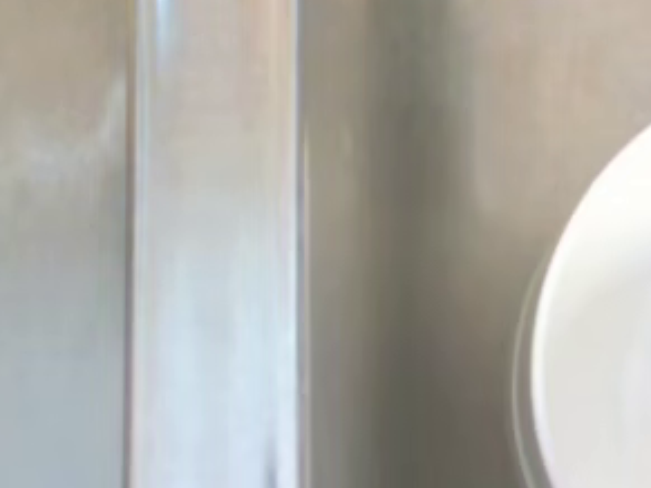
[request] What's the distance to the brushed steel sink located at (204,421) from the camera position? Roughly is fine.
[reply] 228 millimeters.
[request] Tell me how far into the scene the point at (399,95) sits, measured from the camera. Roughly is fine.
[reply] 409 millimeters.
[request] Which sits closer to the camera, the point at (12,318) or the point at (253,359), in this frame?
[reply] The point at (253,359).
[request] How far away from the viewer does the point at (426,63) sit? Roughly is fine.
[reply] 411 millimeters.
[request] Guess how far the point at (258,395) is from the lens. Roughly is fine.
[reply] 229 millimeters.
[request] distance between the brushed steel sink located at (204,421) and the point at (399,95)? Roughly is fine.
[reply] 200 millimeters.
[request] Estimate depth: the point at (643,198). Roughly is fine.
[reply] 304 millimeters.
[request] I need the actual distance from the point at (370,83) to the point at (643,198), not the on-screen one. Roughly is fine.
[reply] 124 millimeters.
